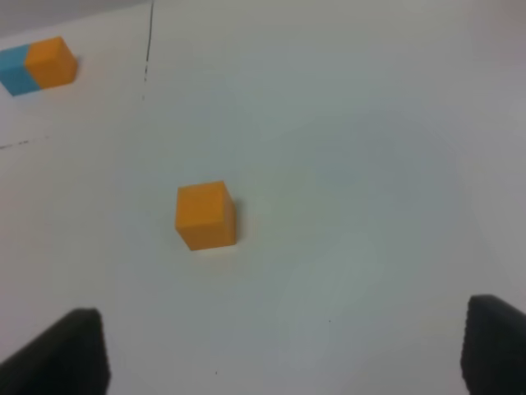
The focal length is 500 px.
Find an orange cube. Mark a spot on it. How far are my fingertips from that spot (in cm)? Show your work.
Where the fingertips would meet: pixel (275, 323), depth ≈ 12.0 cm
Orange cube: pixel (205, 211), depth ≈ 34.8 cm
Forward = object depth - fingertip depth = 34.8 - 12.0 = 22.8 cm
Right of the fingertips ≈ -4.4 cm
Down from the fingertips ≈ -2.0 cm
Total distance = √(forward² + right² + down²) = √(22.8² + (-4.4)² + (-2.0)²) = 23.3 cm
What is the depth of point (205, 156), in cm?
42.9
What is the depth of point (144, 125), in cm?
46.4
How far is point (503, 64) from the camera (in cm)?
43.9
